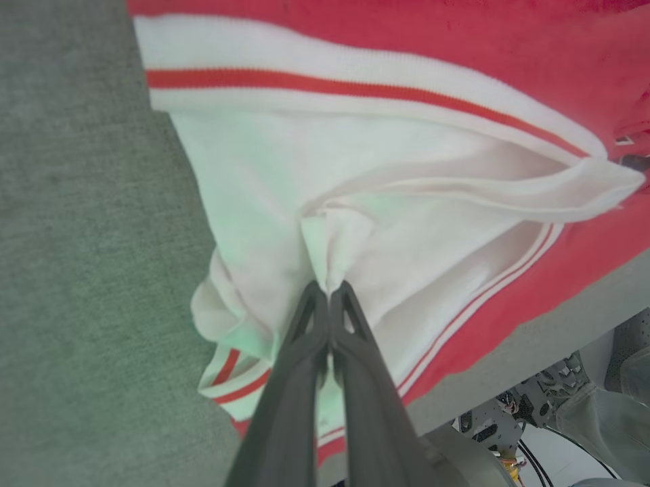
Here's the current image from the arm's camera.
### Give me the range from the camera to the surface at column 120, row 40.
10.1cm.

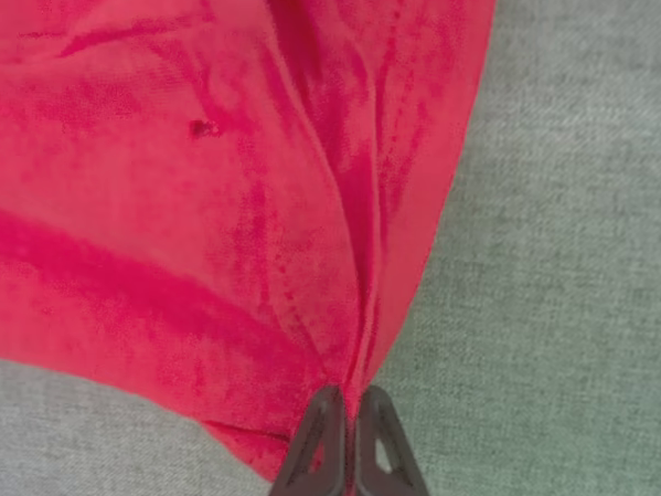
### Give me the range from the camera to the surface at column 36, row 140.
12.1cm.

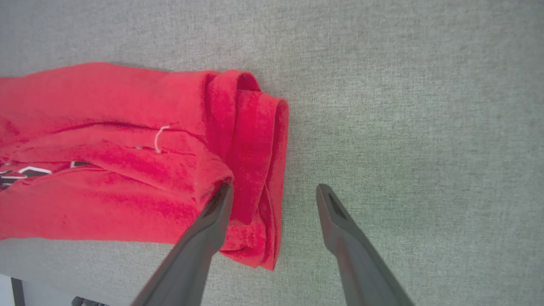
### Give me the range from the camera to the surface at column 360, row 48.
11.9cm.

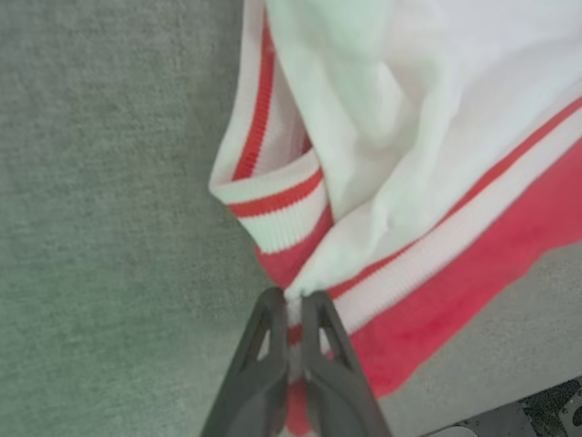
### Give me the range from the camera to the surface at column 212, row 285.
13.8cm.

